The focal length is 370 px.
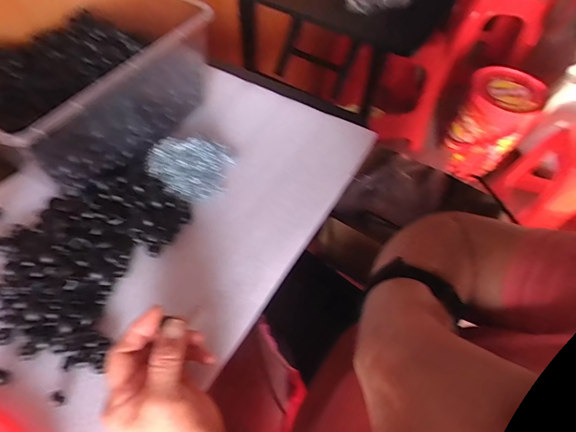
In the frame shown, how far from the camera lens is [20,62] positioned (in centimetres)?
52.4

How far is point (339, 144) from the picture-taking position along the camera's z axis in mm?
532

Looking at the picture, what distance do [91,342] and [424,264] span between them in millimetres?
332

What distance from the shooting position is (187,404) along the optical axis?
0.29 m

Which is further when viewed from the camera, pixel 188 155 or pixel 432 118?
pixel 432 118

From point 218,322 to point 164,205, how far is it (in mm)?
165

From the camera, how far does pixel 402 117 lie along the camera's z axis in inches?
55.74

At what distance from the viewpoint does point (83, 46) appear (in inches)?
21.45

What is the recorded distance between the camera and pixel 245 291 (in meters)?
0.41

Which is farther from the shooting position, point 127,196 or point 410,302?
point 127,196

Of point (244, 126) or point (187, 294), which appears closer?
point (187, 294)

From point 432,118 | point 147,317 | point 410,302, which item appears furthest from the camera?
point 432,118

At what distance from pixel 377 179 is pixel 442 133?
0.95 metres

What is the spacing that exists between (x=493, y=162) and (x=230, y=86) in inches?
49.96

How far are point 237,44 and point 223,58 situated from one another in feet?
0.17

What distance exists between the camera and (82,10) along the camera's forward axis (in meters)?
0.58

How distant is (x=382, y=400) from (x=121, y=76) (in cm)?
53.6

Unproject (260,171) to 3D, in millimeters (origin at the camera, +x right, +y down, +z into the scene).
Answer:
(-39, -63, 515)

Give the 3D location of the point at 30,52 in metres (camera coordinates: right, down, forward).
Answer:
(-0.375, -0.238, 0.535)

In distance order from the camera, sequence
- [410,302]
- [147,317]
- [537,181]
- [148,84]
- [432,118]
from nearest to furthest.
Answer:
[410,302] < [147,317] < [148,84] < [537,181] < [432,118]

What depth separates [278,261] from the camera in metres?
0.44

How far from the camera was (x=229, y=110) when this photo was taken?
0.56 metres

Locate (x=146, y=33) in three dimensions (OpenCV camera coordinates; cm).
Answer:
(-20.8, -26.9, 54.1)
